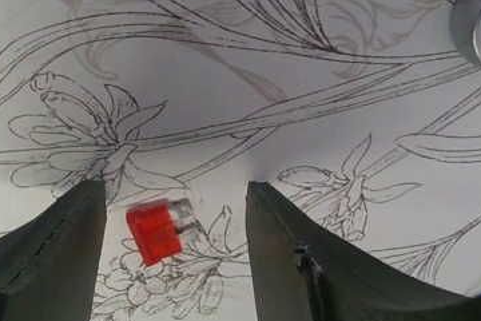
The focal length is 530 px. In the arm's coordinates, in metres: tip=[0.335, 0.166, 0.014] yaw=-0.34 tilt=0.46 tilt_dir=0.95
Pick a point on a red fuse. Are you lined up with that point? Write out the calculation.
Red fuse: pixel (156, 224)
Where the gripper would land: (161, 183)
Offset right in the image ≈ -0.002 m
Offset up in the image ≈ -0.013 m
Image right, in the arm's axes = (cos(yaw), sin(yaw)) = (cos(-0.34), sin(-0.34)) = (0.943, -0.333)
Image up, in the arm's axes = (-sin(yaw), cos(yaw)) = (0.333, 0.943)
Move = offset right × image right + offset up × image up = -0.002 × (0.943, -0.333) + (-0.013) × (0.333, 0.943) = (-0.006, -0.012) m
New position = tip + move = (0.335, 0.166) + (-0.006, -0.012) = (0.329, 0.154) m
Distance to move = √((-0.006)² + (-0.012)²) = 0.013 m
Lined up (within 0.02 m)? 0.013 < 0.02, so yes
